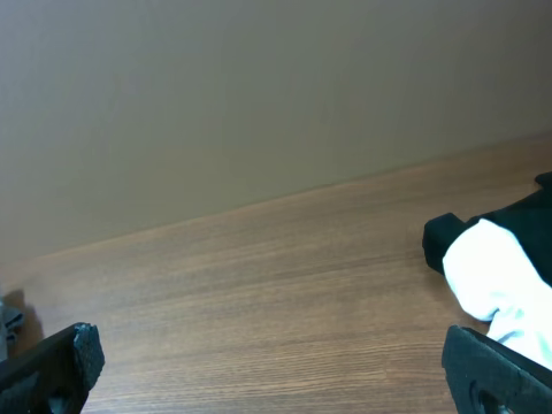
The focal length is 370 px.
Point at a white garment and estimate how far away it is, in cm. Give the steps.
Position in the image: (504, 294)
Opposite edges: (490, 327), (547, 284)
Apparent size = √((547 - 490)² + (327 - 284)²) = 71 px
True size ≈ 5.3 cm
Distance = focal length · true size / apparent size = 370 · 5.3 / 71 = 27.6 cm
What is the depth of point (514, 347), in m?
0.25
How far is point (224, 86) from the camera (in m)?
0.56
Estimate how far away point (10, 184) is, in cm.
69.5
